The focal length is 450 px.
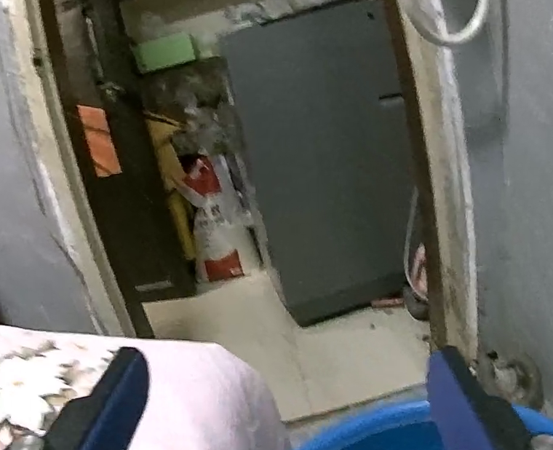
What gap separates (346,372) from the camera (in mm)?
1073

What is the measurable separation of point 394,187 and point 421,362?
477 millimetres

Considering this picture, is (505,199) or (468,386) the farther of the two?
(505,199)

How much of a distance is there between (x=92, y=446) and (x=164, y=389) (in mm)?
305

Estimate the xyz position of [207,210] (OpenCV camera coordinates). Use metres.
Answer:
(-0.265, -0.055, 1.697)

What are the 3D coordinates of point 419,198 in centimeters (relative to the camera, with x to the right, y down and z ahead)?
(31.4, -6.0, 95.1)

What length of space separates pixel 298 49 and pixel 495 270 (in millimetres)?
707

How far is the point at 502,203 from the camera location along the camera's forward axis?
822 mm

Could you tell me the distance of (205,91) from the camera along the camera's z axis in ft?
5.448

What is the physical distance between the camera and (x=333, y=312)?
1.312 meters

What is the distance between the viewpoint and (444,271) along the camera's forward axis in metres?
0.907

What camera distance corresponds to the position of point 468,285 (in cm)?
87.9

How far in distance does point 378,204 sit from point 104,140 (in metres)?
0.978

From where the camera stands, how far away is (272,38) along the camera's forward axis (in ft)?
3.459

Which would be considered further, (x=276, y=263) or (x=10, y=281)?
(x=276, y=263)

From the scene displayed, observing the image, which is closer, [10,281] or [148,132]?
[10,281]

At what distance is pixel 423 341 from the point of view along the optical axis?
110.5cm

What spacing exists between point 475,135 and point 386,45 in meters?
0.455

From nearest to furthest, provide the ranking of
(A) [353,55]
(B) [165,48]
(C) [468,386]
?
1. (C) [468,386]
2. (A) [353,55]
3. (B) [165,48]

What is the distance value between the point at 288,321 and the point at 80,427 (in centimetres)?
132.0

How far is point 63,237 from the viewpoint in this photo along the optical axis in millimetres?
776

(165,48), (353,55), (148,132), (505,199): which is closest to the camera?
(505,199)

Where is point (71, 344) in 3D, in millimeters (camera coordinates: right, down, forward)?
(-218, 124, 427)
